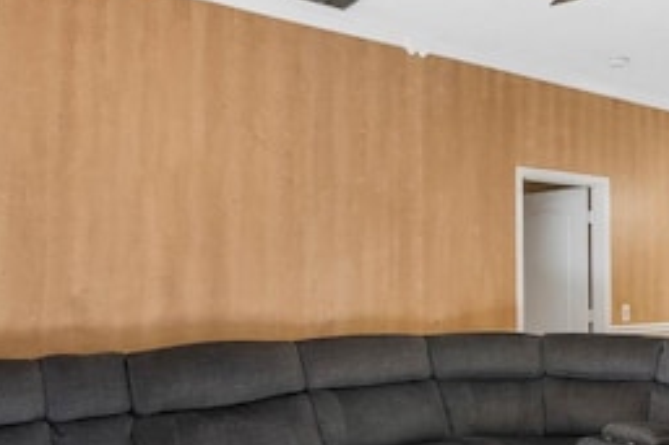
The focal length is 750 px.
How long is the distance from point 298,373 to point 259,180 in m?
1.07

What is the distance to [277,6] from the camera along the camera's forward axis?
4242 millimetres

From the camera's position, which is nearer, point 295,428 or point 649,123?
point 295,428

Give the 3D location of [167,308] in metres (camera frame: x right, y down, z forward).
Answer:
(-0.78, 0.43, 3.89)

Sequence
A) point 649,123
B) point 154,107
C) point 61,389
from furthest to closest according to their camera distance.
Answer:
point 649,123 → point 154,107 → point 61,389

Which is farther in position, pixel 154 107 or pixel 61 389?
pixel 154 107

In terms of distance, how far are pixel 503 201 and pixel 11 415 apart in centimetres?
318

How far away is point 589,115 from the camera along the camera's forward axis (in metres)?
5.47

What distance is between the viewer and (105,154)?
12.5 feet

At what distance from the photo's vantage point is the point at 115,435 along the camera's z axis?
3.25 metres

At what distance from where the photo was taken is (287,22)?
14.2ft

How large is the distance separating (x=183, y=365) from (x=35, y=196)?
989mm

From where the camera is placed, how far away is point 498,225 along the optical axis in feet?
16.4

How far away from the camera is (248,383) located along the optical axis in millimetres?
3565

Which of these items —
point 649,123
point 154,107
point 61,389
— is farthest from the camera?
point 649,123

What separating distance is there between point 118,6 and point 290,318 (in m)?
1.75

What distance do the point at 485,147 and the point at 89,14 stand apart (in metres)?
2.46

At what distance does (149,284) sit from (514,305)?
2.46m

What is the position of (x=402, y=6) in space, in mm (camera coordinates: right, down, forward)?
(404, -1180, 4193)

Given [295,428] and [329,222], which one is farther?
[329,222]

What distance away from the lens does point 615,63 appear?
16.3 ft

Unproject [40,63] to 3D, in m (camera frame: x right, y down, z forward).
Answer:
(-1.25, -0.69, 3.70)

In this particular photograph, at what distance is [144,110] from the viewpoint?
12.8ft
